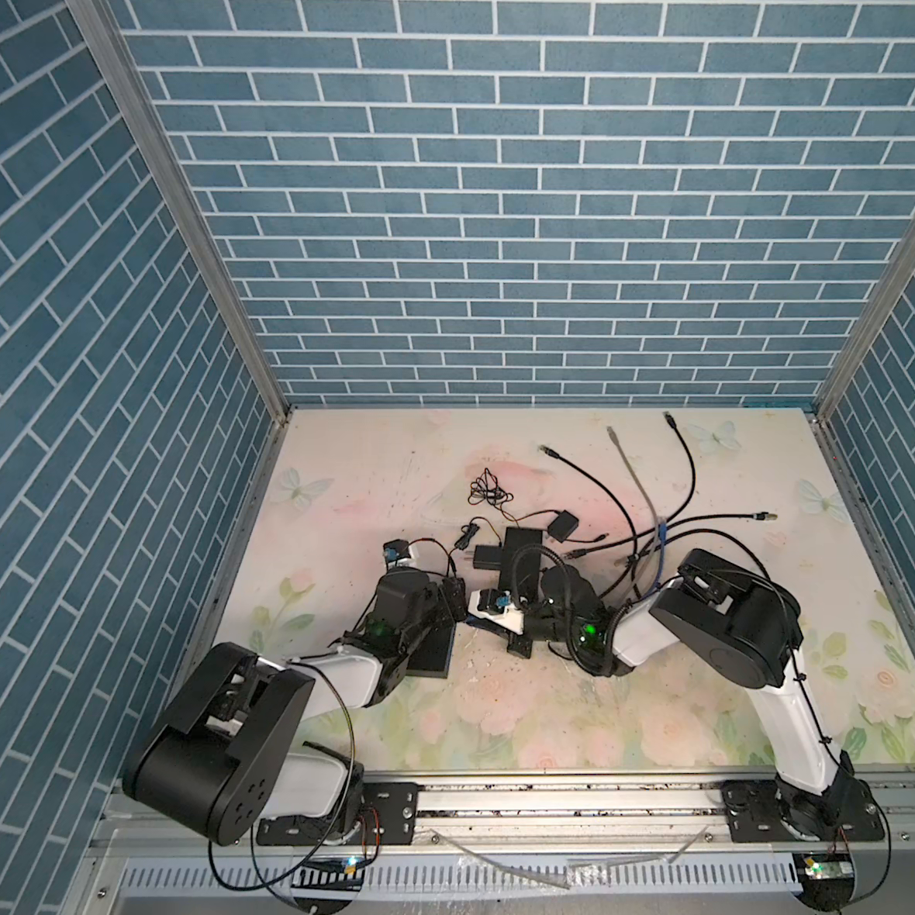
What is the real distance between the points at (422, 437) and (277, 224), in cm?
47.1
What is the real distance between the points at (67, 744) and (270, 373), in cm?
71.4
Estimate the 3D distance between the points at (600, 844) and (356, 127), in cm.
105.2
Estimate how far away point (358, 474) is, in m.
1.125
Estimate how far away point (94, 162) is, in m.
0.751
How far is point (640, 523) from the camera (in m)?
1.055
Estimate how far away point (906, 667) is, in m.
0.889
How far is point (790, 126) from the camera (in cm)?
84.2
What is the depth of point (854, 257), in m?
1.010
